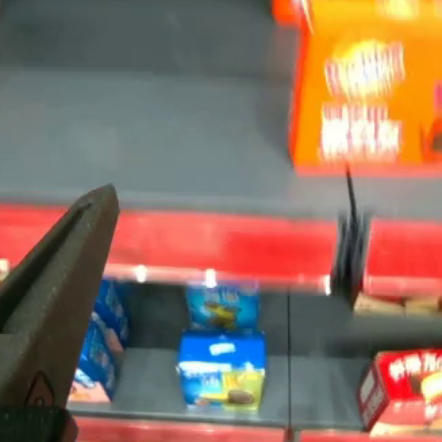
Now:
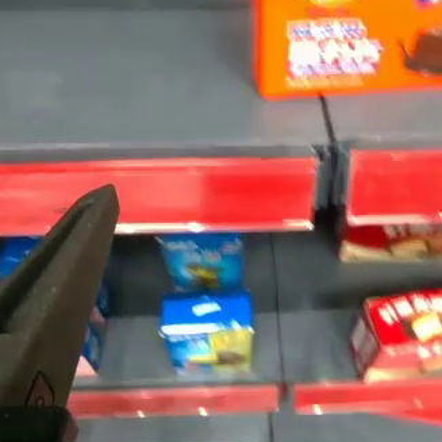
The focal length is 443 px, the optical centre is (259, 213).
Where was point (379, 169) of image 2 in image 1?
[396, 236]
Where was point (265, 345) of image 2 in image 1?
[275, 388]
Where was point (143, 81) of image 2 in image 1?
[191, 142]
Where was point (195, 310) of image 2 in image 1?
[212, 349]
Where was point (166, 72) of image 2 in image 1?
[212, 135]
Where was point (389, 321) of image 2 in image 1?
[398, 376]
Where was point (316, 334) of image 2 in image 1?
[326, 383]
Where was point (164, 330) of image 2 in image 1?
[180, 365]
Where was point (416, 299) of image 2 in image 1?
[428, 357]
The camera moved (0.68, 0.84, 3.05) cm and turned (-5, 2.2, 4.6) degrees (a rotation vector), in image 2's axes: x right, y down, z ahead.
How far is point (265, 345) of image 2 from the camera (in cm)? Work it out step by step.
Match in image 1: (275, 388)
Lens distortion: small
Corrected for the turn = (275, 388) rotated by (5, -2.2, -4.6) degrees = (270, 343)
Parallax in x = 270 - 265 = 5 px, too small to triangulate
Estimated depth ~ 59.2 cm
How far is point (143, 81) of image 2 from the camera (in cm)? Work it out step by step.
Match in image 1: (191, 142)
Lens distortion: small
Corrected for the turn = (191, 142) rotated by (5, -2.2, -4.6) degrees = (165, 108)
Parallax in y = 108 - 81 = 27 px
Pixels from centre = 108 - 213 = -105 px
Depth = (focal length * move down - pixels from centre * move ahead) / parallax = (443 * 0.84 - (-105) * 3.05) / 27 = (372.12 - (-320.25)) / 27 = 692.37 / 27 = 25.6 cm
